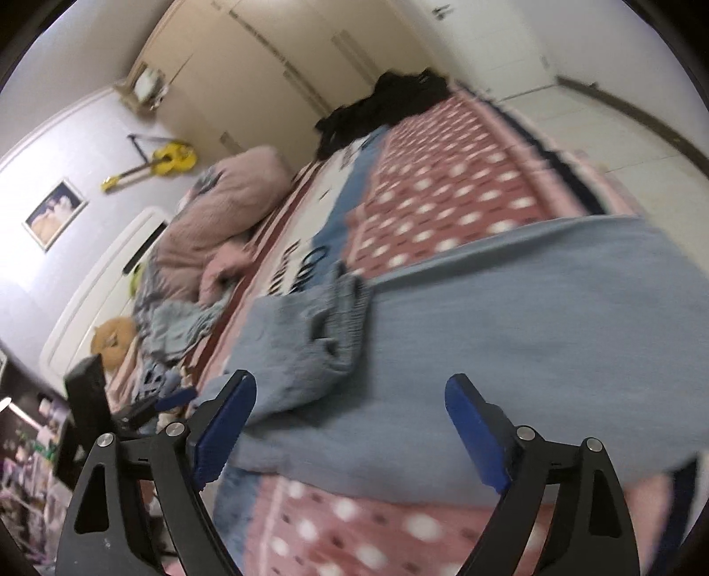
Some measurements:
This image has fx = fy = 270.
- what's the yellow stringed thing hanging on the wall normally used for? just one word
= music
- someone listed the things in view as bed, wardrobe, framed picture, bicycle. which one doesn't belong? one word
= bicycle
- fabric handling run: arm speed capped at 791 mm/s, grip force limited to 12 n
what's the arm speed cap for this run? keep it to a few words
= 791 mm/s
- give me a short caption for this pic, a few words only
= grey cloth laid out for gripping
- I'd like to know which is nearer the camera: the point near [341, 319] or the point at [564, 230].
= point at [564, 230]
